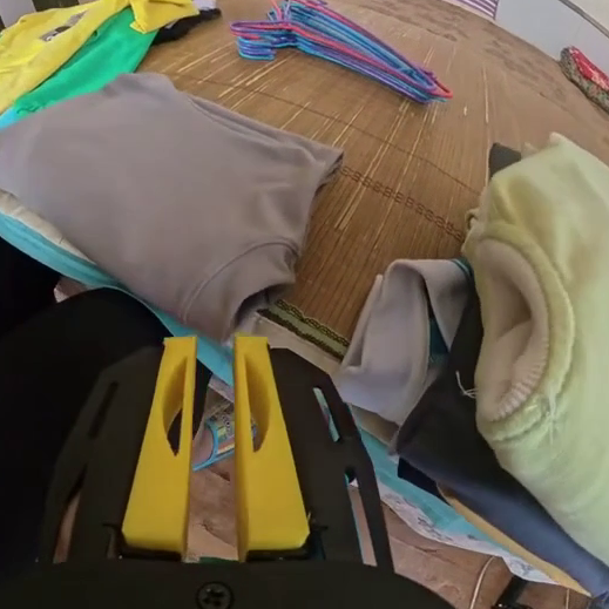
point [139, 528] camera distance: 49 mm
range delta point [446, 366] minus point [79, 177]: -67 mm
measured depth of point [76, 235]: 282 mm
